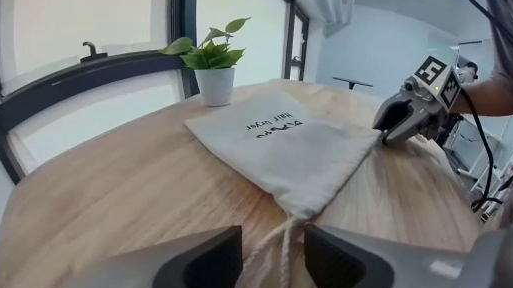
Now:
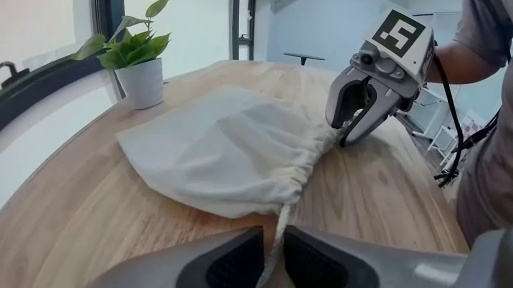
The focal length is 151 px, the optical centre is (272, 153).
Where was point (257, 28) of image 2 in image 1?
[309, 51]
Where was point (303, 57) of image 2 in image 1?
[351, 82]
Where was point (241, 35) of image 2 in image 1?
[293, 57]
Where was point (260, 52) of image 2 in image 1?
[310, 74]
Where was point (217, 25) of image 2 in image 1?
[273, 46]
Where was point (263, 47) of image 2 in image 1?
[313, 70]
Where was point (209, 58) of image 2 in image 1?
[265, 75]
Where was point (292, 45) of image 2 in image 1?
[341, 70]
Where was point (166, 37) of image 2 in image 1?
[241, 51]
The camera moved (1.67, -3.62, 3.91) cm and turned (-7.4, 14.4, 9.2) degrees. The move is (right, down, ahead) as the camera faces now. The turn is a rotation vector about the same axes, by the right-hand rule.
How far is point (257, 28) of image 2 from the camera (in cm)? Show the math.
Same point in image 1: (309, 51)
Lens distortion: too large to triangulate
Estimated depth ≈ 220.5 cm
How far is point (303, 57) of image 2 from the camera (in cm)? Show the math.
Same point in image 1: (351, 82)
Lens distortion: too large to triangulate
Estimated depth ≈ 225.8 cm
